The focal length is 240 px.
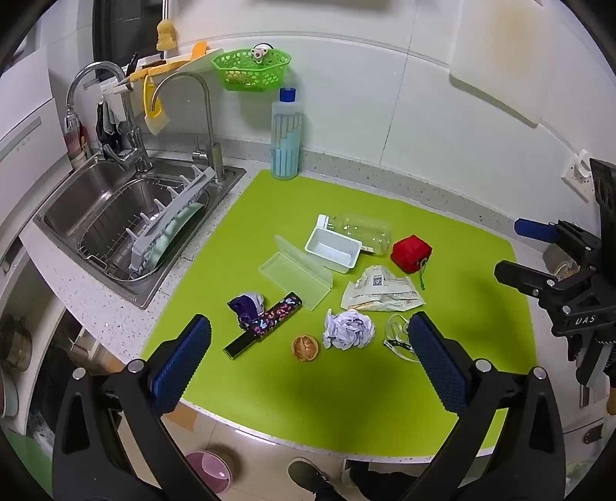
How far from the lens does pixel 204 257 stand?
375mm

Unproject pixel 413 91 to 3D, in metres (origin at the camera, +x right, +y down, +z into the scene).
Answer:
(0.208, -0.310, 0.357)

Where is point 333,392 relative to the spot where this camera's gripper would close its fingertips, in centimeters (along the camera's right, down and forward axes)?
(3.3, 14.6, 13.0)

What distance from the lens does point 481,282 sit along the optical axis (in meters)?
0.388

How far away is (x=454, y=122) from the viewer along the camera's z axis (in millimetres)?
370

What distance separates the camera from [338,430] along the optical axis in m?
0.227

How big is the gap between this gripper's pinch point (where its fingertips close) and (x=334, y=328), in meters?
0.177

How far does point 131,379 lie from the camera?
5.3 centimetres

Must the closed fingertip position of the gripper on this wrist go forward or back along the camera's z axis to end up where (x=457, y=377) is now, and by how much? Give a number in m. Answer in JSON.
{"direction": "back", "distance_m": 0.070}

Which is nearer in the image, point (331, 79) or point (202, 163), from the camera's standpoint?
point (331, 79)

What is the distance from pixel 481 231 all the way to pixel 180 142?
87.4 centimetres

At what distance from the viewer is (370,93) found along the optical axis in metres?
0.389

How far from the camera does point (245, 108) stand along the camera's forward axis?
484 millimetres

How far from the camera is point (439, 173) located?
1.532 ft

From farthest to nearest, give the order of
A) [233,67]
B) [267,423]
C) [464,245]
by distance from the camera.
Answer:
[464,245]
[233,67]
[267,423]

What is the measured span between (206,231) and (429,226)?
18.32 inches

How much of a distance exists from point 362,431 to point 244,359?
0.180 meters

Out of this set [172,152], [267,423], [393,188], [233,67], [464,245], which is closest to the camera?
[267,423]

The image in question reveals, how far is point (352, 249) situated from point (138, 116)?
67.6 cm

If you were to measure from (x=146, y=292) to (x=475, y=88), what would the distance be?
70.8 centimetres

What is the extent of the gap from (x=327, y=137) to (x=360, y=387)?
1.602ft

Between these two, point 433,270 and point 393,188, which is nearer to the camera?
point 433,270

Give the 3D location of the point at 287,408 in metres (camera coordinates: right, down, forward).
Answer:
(-0.025, 0.195, 0.243)

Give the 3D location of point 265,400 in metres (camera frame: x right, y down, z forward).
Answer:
(-0.051, 0.186, 0.247)

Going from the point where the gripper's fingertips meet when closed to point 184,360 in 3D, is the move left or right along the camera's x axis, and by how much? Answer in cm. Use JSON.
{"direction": "left", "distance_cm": 4.7}

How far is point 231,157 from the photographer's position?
0.586 meters

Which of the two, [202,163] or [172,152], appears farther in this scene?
[172,152]
